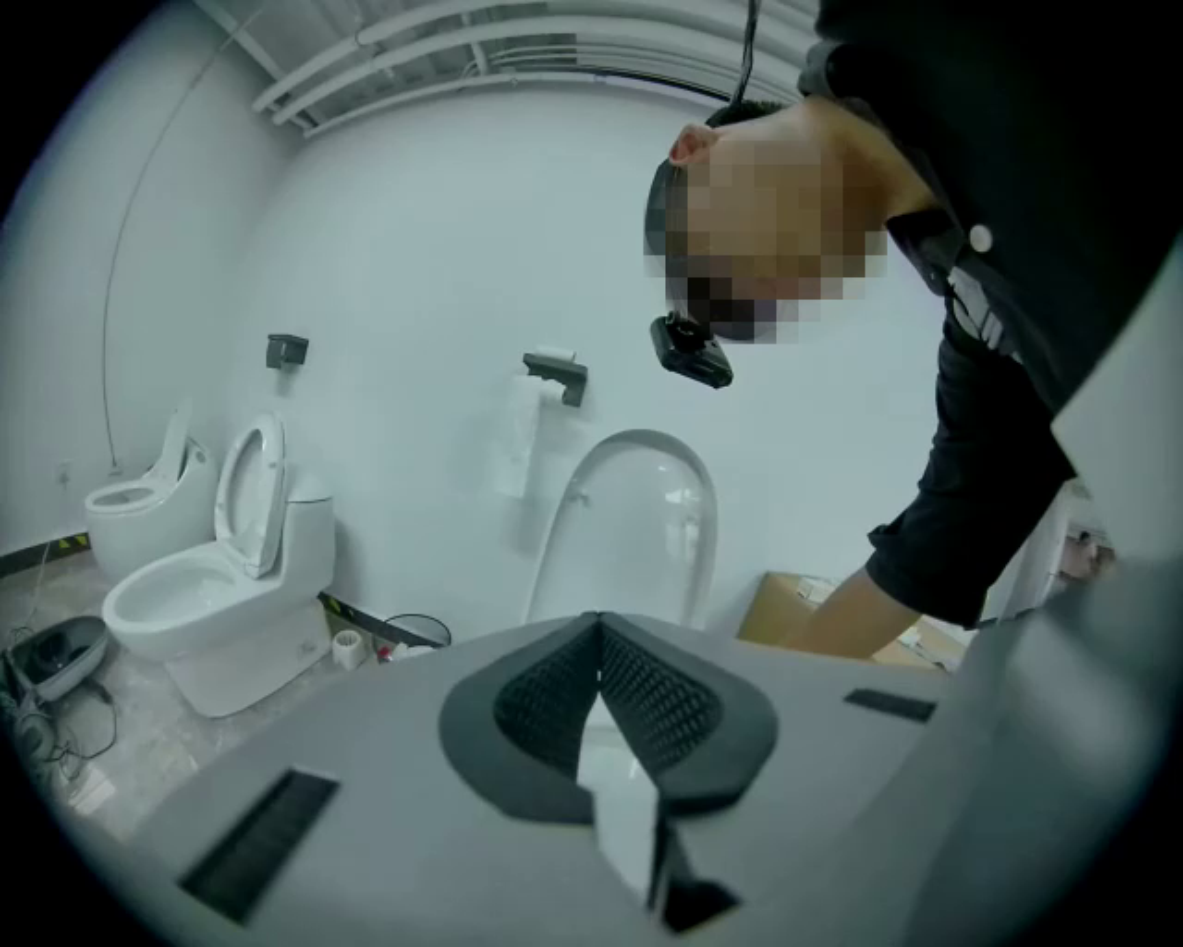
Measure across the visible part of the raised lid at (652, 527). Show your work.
Actual size ≈ 35.4 cm
Opposite edges: (553, 524), (715, 529)
Apparent size = √((715 − 553)² + (529 − 524)²) = 162 px
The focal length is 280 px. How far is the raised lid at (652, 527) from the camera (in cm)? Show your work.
Distance = focal length × actual size ÷ apparent size = 280 × 35.4 ÷ 162 = 61.2 cm
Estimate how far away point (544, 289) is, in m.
0.73
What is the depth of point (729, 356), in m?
0.74
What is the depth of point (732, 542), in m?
0.81
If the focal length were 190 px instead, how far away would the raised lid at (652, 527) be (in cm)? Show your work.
Distance = focal length × actual size ÷ apparent size = 190 × 35.4 ÷ 162 = 41.5 cm
